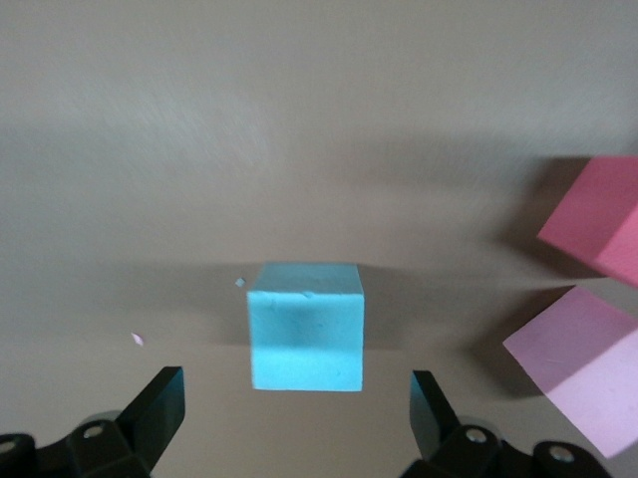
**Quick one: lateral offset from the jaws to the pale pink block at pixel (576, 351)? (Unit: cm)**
15.8 cm to the right.

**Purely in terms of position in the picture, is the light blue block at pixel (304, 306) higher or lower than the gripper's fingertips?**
In the picture, the light blue block at pixel (304, 306) appears higher than the gripper's fingertips.

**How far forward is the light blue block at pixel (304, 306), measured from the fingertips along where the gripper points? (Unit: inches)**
About 1.8 in, forward only.

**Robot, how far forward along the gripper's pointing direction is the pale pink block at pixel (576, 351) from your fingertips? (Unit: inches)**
2.3 in.

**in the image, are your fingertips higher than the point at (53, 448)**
Yes.

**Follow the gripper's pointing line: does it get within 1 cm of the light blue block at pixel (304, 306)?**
No.

